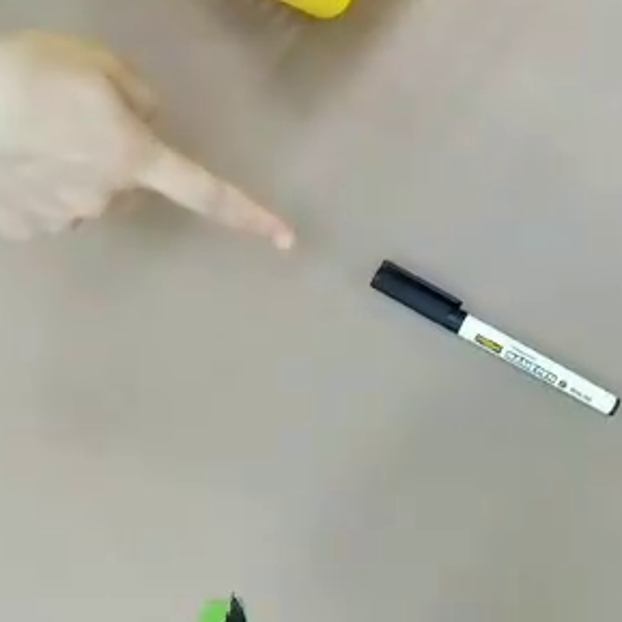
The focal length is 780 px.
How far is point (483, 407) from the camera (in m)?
0.400
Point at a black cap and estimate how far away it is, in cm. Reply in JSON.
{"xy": [394, 280], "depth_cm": 38.8}
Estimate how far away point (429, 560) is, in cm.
41.8
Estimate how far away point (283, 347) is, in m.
0.410
